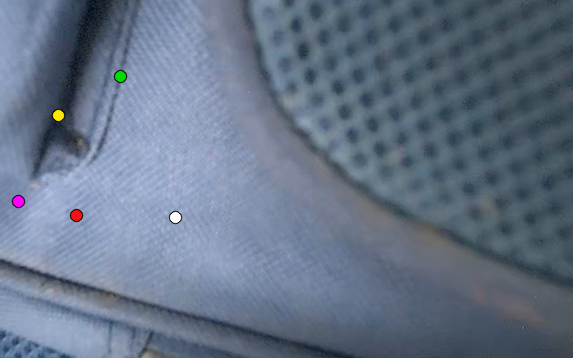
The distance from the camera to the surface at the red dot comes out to 0.06 m.
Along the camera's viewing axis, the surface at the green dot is 0.06 m out.
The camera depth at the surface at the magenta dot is 0.06 m.
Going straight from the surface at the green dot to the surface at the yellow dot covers 0.01 m.
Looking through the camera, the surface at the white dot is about 0.06 m away.
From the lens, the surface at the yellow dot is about 0.06 m away.
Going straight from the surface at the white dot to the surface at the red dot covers 0.02 m.
